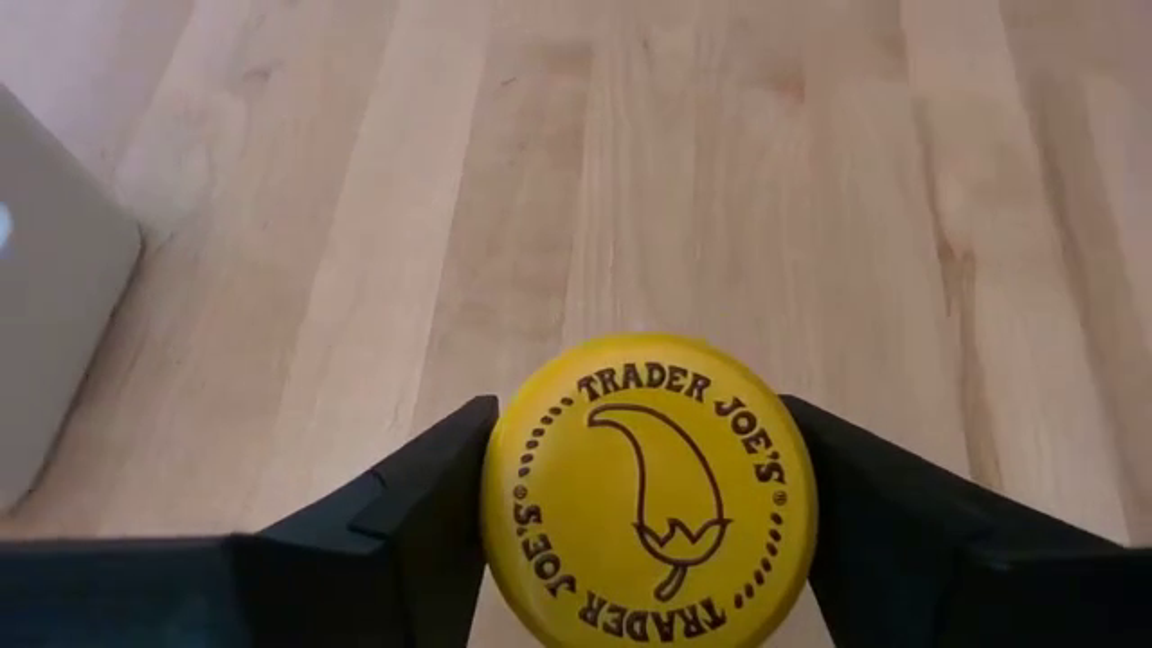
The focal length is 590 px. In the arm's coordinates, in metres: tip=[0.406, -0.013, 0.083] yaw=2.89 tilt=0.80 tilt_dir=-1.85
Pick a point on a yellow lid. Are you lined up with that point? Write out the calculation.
Yellow lid: pixel (650, 504)
Where the gripper would land if lowered straight down: (634, 431)
Offset right in the image ≈ -0.002 m
Offset up in the image ≈ -0.017 m
Image right, in the arm's axes = (cos(yaw), sin(yaw)) = (cos(2.89), sin(2.89)) = (-0.969, 0.249)
Image up, in the arm's axes = (-sin(yaw), cos(yaw)) = (-0.249, -0.969)
Move = offset right × image right + offset up × image up = -0.002 × (-0.969, 0.249) + (-0.017) × (-0.249, -0.969) = (0.006, 0.016) m
New position = tip + move = (0.406, -0.013) + (0.006, 0.016) = (0.412, 0.003) m
Distance to move = √(0.006² + 0.016²) = 0.017 m
Lined up (within 0.02 m)? 0.017 < 0.02, so yes
